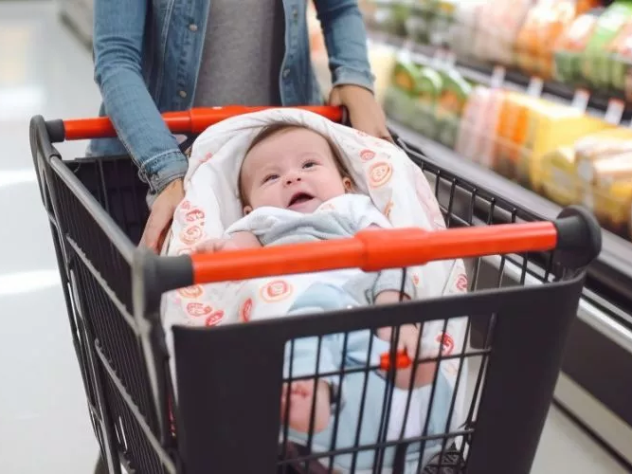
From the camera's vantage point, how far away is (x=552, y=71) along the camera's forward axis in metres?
2.69

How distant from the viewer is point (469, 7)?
10.1ft

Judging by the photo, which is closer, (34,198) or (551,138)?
(551,138)

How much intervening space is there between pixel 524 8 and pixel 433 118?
615 millimetres

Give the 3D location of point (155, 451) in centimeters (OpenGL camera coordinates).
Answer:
(-21, -28, -101)

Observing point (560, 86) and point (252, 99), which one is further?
point (560, 86)

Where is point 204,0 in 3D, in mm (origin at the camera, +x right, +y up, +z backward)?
(-227, 479, -1592)

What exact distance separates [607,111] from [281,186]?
4.56 feet

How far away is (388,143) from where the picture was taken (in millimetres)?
1563

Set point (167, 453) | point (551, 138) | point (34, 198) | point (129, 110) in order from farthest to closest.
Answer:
point (34, 198), point (551, 138), point (129, 110), point (167, 453)

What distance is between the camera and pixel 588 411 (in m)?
2.14

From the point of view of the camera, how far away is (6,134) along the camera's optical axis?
485cm

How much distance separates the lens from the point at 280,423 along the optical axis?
34.8 inches

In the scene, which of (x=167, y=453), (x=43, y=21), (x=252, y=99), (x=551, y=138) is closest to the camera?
(x=167, y=453)

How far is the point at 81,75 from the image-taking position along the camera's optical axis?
6396 millimetres

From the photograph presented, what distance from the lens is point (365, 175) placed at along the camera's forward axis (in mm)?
1518

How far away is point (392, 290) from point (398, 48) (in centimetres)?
273

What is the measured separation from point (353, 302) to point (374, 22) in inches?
114

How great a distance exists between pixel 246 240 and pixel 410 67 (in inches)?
93.9

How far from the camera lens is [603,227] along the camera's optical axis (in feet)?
7.86

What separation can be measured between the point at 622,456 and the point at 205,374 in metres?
1.60

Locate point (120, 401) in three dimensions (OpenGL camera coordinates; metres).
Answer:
(-0.30, -0.25, -1.20)

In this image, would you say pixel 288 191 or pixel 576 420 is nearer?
pixel 288 191
